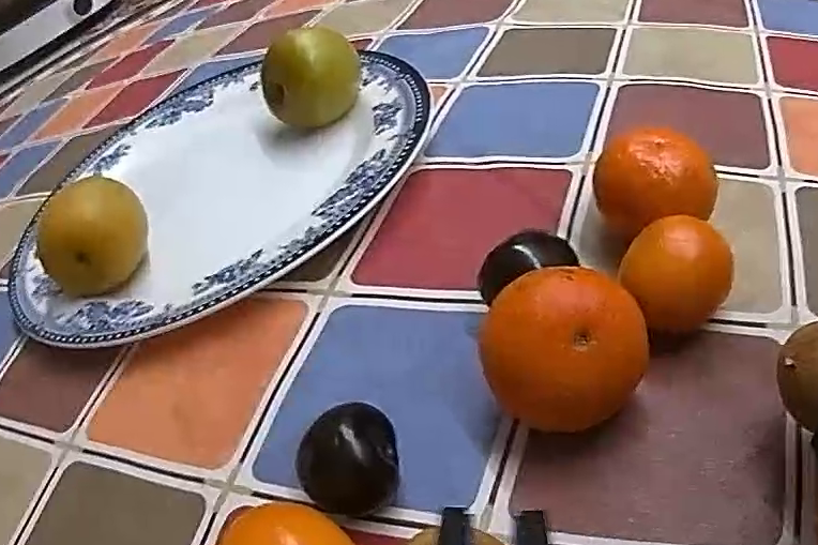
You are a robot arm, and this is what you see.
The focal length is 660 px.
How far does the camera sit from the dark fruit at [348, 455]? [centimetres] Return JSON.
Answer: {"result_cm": 15.3}
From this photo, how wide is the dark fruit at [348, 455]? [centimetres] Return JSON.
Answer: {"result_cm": 2.5}
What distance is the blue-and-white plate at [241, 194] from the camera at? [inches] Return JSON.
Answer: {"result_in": 10.6}
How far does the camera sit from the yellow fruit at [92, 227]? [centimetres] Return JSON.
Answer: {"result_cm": 21.7}
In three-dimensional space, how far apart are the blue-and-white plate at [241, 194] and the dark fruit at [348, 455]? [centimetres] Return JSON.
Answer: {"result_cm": 17.0}
